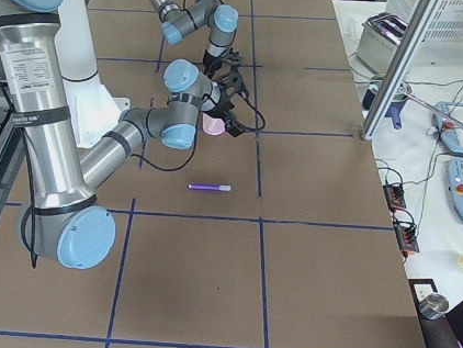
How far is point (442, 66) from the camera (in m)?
1.888
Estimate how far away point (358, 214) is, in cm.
125.9
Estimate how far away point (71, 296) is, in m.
1.096
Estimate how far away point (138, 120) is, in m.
1.006
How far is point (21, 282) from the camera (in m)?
1.120
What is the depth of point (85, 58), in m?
1.226
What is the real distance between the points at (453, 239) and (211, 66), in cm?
100.7
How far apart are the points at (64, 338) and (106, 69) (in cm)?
115.1
